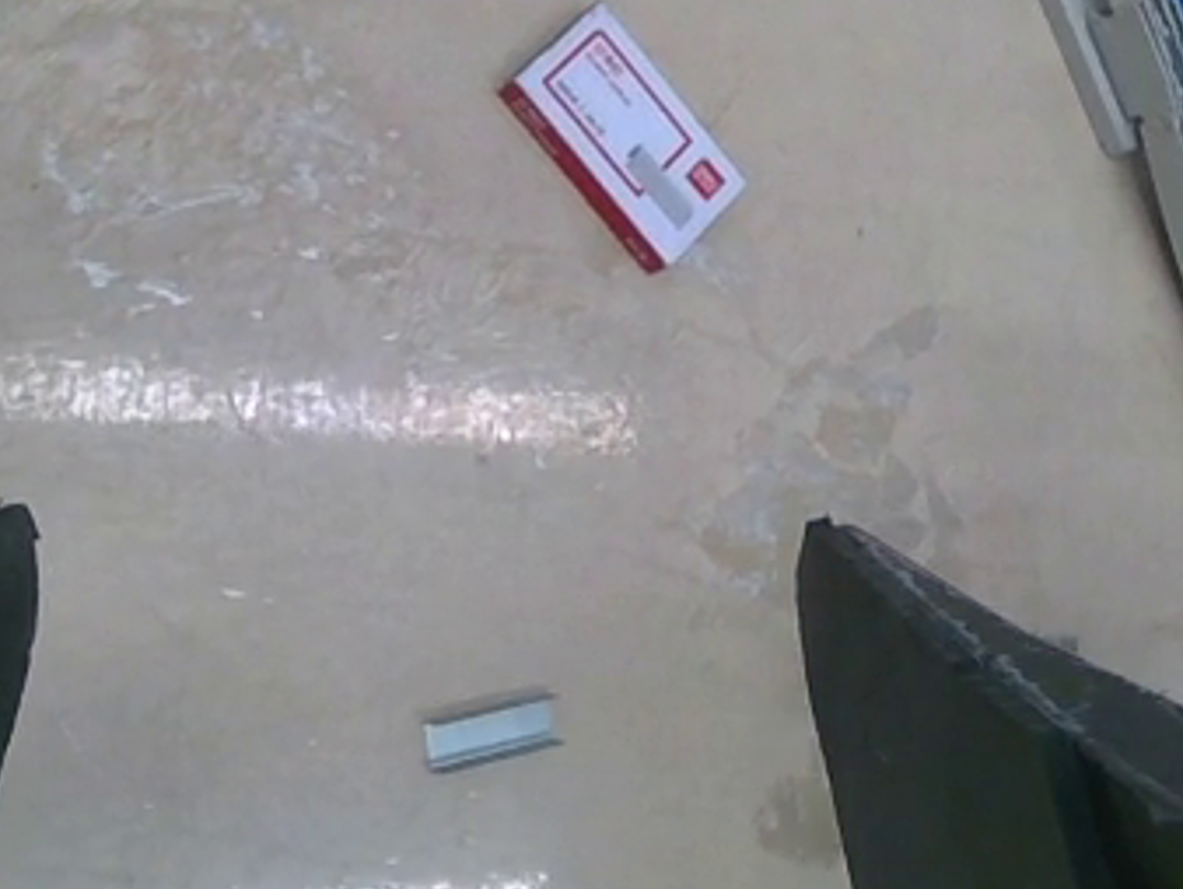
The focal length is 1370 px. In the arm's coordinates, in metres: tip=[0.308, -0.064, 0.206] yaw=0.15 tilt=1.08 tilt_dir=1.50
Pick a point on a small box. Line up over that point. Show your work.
Small box: pixel (628, 134)
Going straight down, the gripper lands at: (128, 570)
Error right in the picture ~ 0.129 m
Error up in the picture ~ 0.122 m
Picture right, in the arm's axes = (cos(yaw), sin(yaw)) = (cos(0.15), sin(0.15)) = (0.989, 0.149)
Picture up, in the arm's axes = (-sin(yaw), cos(yaw)) = (-0.149, 0.989)
Move = error right * picture right + error up * picture up = 0.129 * (0.989, 0.149) + 0.122 * (-0.149, 0.989) = (0.109, 0.140) m
Target = tip + move = (0.308, -0.064) + (0.109, 0.140) = (0.417, 0.076) m
Length of the move = sqrt(0.109**2 + 0.140**2) = 0.177 m
Lined up before moving (within 0.02 m)? 0.177 >= 0.02, so no
